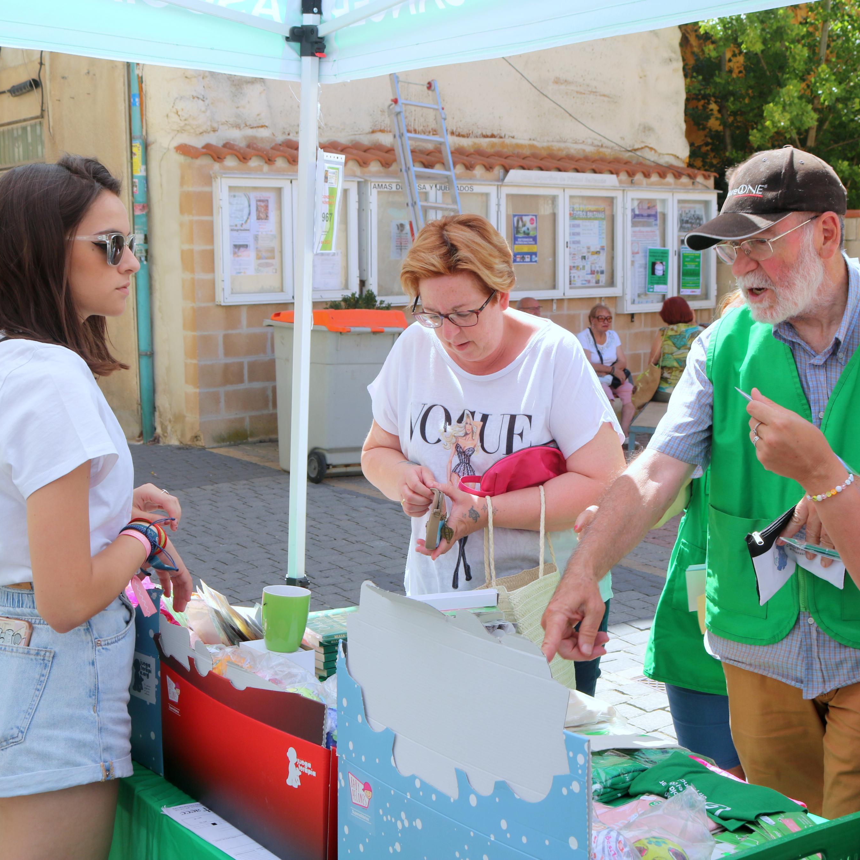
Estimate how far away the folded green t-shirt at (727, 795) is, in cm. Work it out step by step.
Opposite edges: (660, 761), (801, 811)
Real size ≈ 22.5 cm
Size in the image = √((801 - 660)² + (811 - 761)²) = 150 px
Focal length ≈ 1040 px
Distance from the camera = focal length · real size / size in the image = 1040 · 22.5 / 150 = 156.0 cm
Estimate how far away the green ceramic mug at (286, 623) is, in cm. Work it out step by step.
Opposite edges: (286, 585), (286, 653)
Real size ≈ 13.4 cm
Size in the image = 653 - 585 = 68 px
Distance from the camera = focal length · real size / size in the image = 1040 · 13.4 / 68 = 204.9 cm
